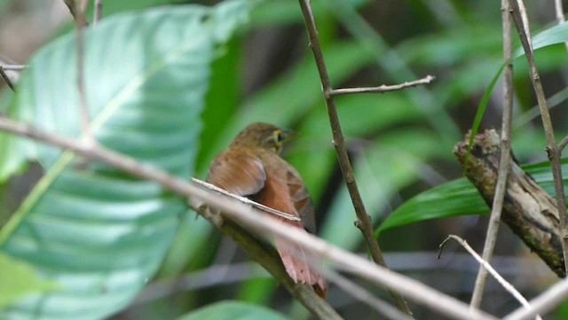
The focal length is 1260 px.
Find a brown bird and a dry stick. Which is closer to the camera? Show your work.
Brown bird: pixel (272, 190), depth ≈ 98.7 cm
Dry stick: pixel (247, 201), depth ≈ 74.0 cm
Comparison: 74.0 < 98.7
Closer to the camera: dry stick
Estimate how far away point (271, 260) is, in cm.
85.5
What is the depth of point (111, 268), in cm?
56.2
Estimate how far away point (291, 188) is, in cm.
99.1
